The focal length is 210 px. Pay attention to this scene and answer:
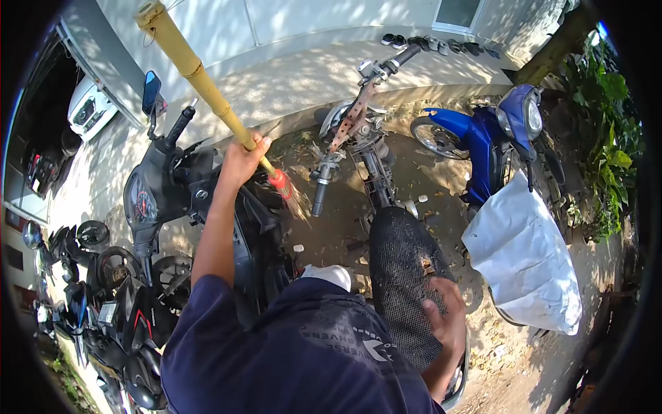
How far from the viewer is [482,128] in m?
0.878

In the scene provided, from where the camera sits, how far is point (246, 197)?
2.822 feet

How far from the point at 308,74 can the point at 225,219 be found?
146.7cm

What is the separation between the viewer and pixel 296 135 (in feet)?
5.199

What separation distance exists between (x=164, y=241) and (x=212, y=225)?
1.555 m

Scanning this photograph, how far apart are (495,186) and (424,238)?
68.8 centimetres

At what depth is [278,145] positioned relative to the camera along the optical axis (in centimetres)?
157.9

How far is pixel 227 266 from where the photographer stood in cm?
33.9

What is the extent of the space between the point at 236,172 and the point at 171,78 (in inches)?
73.96

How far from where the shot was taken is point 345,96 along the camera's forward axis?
134.8cm

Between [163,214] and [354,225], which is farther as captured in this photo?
[354,225]

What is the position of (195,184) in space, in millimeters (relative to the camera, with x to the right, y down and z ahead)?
(-418, -60, 583)

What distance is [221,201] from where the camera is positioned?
1.063 feet

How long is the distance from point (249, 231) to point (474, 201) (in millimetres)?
1289

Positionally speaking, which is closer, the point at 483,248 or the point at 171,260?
the point at 483,248

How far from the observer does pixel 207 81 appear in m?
0.158

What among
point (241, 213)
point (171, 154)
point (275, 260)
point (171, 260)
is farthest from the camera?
point (171, 260)

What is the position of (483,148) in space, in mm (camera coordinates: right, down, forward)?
(845, -296, 881)

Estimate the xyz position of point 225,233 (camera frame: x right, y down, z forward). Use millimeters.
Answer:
(-177, 53, 339)

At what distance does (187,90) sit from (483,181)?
2.414 meters

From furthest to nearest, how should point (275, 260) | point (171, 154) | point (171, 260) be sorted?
1. point (171, 260)
2. point (275, 260)
3. point (171, 154)

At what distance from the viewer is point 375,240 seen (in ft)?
2.505
